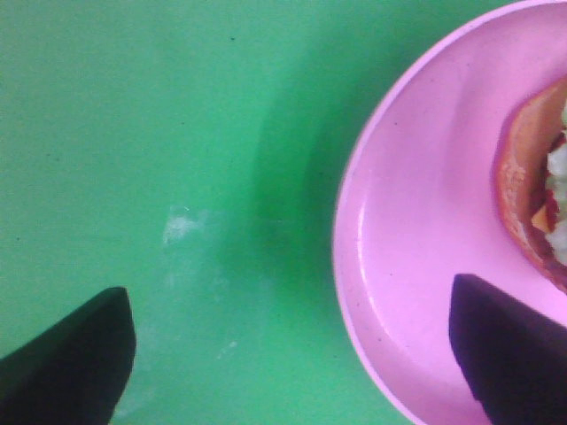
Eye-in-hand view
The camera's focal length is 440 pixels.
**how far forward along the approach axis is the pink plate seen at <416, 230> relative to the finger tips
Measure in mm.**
94 mm.

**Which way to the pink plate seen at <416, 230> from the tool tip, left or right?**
Right.

